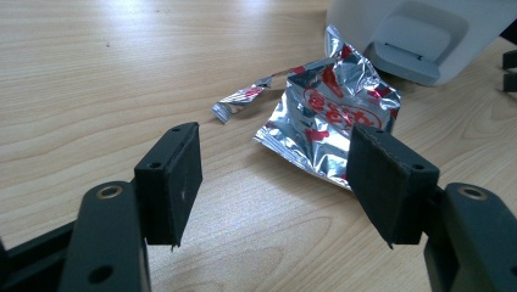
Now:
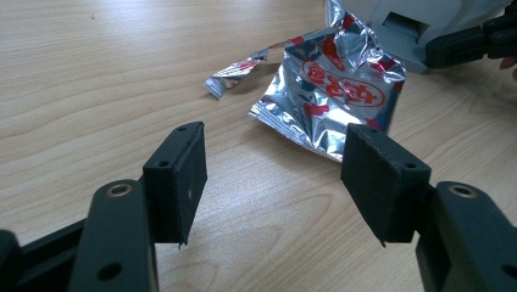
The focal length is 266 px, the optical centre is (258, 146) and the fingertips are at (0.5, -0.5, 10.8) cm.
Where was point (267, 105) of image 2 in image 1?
[271, 130]
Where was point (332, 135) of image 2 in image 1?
[331, 160]
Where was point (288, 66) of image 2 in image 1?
[290, 94]
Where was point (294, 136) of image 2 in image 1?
[296, 161]
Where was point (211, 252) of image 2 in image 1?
[217, 272]
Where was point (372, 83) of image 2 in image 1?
[369, 110]
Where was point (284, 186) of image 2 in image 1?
[286, 208]
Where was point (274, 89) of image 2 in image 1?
[278, 115]
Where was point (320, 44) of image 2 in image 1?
[320, 73]
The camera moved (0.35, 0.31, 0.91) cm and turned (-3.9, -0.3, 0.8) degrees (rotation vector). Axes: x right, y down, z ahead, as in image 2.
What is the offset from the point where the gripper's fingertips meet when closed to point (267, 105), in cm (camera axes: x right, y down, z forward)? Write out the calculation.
Same point in image 1: (271, 130)
Lens distortion: small
Without the rotation = (271, 130) rotated by (3.9, 0.3, -0.8) degrees = (272, 112)
Parallax in y = 112 − 105 = 7 px, too small to triangulate
Depth ≈ 16.2 cm
Right of the camera = (x − centre x) × depth / focal length = (267 − 258) × 16.2 / 266 = 0.5 cm
Down from the camera = (y − centre y) × depth / focal length = (105 − 146) × 16.2 / 266 = -2.5 cm
Offset = (right, down, depth) − fingertips = (0.5, -2.5, 16.2) − (0.5, -0.5, 10.8) = (0.0, -2.0, 5.4) cm
Between the fingers? no
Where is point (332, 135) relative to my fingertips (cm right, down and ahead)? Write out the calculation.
Same point in image 1: (331, 160)
Lens distortion: small
Without the rotation = (331, 160) rotated by (3.9, 0.3, -0.8) degrees = (332, 141)
Parallax in y = 141 − 135 = 6 px, too small to triangulate
Depth ≈ 17.0 cm
Right of the camera = (x − centre x) × depth / focal length = (332 − 258) × 17.0 / 266 = 4.7 cm
Down from the camera = (y − centre y) × depth / focal length = (135 − 146) × 17.0 / 266 = -0.7 cm
Offset = (right, down, depth) − fingertips = (4.7, -0.7, 17.0) − (0.5, -0.5, 10.8) = (4.2, -0.2, 6.2) cm
Between the fingers? no
